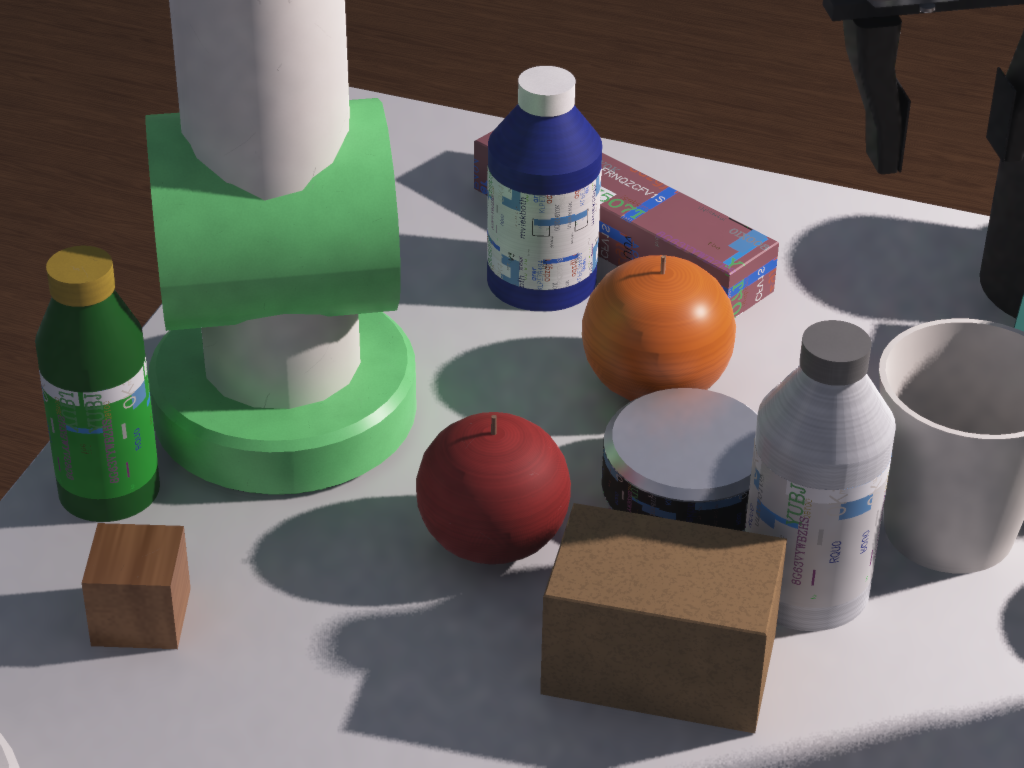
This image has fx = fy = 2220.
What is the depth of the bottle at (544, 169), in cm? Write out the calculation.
Physical span ≈ 13.7 cm
Endpoints: (542, 311), (546, 66)
Span in pixels = √((546 - 542)² + (311 - 66)²) = 245 px
Distance from the camera = focal length · physical span / span in pixels = 2220 · 13.7 / 245 = 124.1 cm
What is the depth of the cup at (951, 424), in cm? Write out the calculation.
Physical span ≈ 12.1 cm
Endpoints: (951, 319), (951, 572)
Span in pixels = 572 - 319 = 253 px
Distance from the camera = focal length · physical span / span in pixels = 2220 · 12.1 / 253 = 106.2 cm
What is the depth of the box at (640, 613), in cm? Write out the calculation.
Physical span ≈ 10.0 cm
Endpoints: (543, 597), (774, 636)
Span in pixels = √((774 - 543)² + (636 - 597)²) = 234 px
Distance from the camera = focal length · physical span / span in pixels = 2220 · 10.0 / 234 = 94.9 cm
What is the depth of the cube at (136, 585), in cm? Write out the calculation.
Physical span ≈ 5.6 cm
Endpoints: (134, 647), (138, 524)
Span in pixels = √((138 - 134)² + (647 - 524)²) = 123 px
Distance from the camera = focal length · physical span / span in pixels = 2220 · 5.6 / 123 = 101.1 cm
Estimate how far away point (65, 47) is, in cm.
289.2
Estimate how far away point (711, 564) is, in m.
0.975
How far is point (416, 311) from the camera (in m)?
1.221
